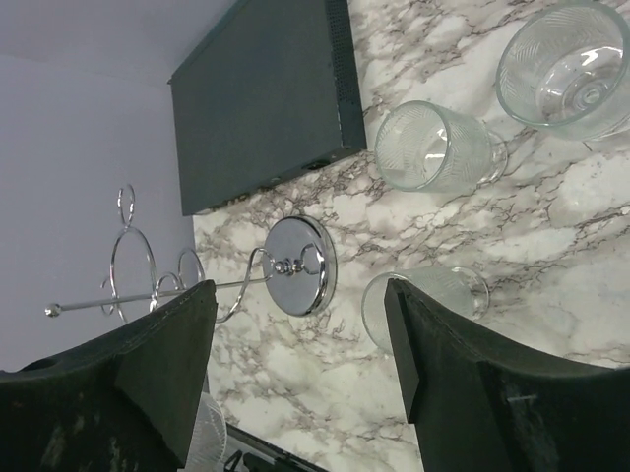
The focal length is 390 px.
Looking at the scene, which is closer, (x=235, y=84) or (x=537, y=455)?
(x=537, y=455)

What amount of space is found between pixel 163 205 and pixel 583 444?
883 mm

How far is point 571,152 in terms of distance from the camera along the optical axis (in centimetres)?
31.0

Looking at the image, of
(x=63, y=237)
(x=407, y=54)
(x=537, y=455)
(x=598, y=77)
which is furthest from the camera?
(x=63, y=237)

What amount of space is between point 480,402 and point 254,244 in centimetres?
60.4

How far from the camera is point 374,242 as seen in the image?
46.4 cm

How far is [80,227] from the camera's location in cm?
73.0

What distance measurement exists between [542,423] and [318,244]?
0.46 meters

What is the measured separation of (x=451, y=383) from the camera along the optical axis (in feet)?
0.27

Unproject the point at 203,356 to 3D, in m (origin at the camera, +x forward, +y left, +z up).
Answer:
(0.131, 0.039, -0.040)

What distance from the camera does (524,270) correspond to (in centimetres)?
34.0

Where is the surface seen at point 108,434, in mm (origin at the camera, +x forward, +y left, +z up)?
(71, 39, -37)

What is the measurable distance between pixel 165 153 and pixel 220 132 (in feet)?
0.94

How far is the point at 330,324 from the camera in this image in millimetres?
526

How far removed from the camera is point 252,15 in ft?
1.83

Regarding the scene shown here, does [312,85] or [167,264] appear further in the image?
[167,264]

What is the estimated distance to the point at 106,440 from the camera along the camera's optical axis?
7.1cm

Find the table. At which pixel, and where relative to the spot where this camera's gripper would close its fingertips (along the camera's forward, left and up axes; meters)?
[295, 349], offset (0.436, 0.028, -0.148)
